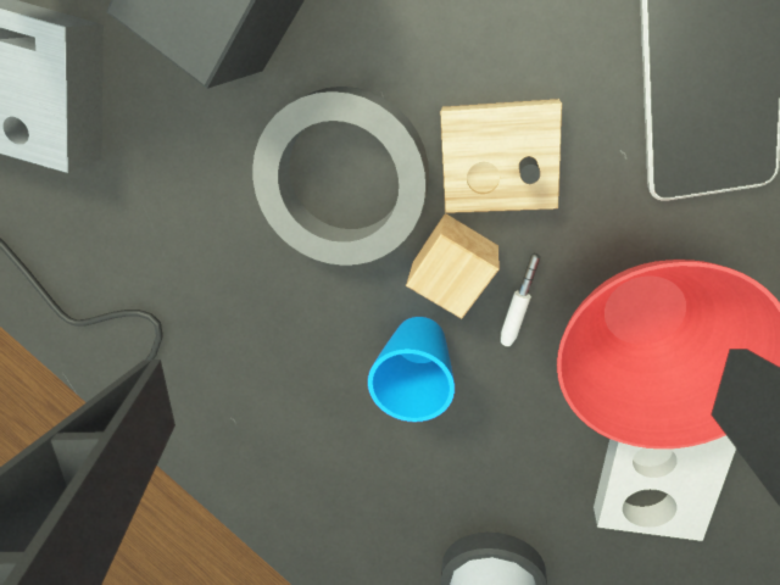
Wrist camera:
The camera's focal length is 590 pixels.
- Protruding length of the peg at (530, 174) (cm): 2.0
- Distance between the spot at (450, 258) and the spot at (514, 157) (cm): 7.0
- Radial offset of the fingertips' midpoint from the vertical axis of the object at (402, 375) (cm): 16.0
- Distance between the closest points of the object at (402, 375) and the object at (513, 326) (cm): 3.8
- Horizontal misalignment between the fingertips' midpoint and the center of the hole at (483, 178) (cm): 3.3
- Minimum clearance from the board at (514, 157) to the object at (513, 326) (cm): 3.3
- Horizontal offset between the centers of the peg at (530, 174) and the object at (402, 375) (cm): 14.7
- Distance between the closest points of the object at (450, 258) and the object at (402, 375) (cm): 2.4
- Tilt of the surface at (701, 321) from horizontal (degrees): 55
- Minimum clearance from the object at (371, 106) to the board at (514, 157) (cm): 1.1
